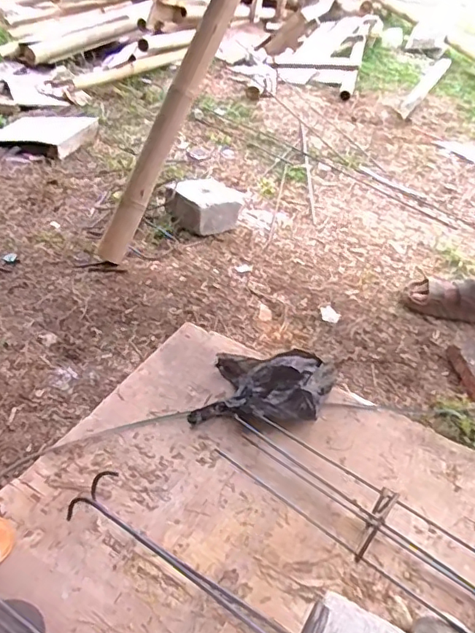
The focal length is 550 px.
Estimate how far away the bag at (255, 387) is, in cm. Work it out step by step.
Opposite edges: (188, 421), (336, 370)
Real span ≈ 31.8 cm
Span in the image = √((336 - 188)² + (421 - 370)²) = 157 px
Distance = focal length · real span / span in the image = 550 · 31.8 / 157 = 111.4 cm
